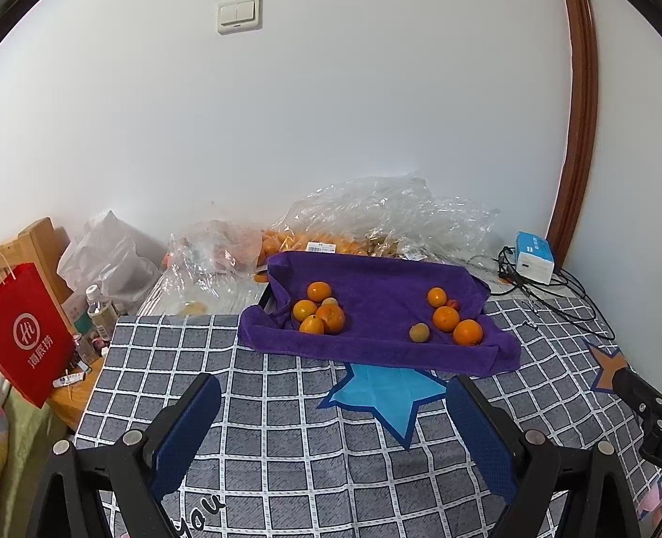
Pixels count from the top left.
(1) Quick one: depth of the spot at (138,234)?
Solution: 0.628m.
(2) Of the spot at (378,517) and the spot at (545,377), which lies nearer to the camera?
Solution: The spot at (378,517).
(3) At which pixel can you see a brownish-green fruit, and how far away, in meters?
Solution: (420,332), 0.366m
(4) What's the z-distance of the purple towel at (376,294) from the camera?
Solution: 0.467m.
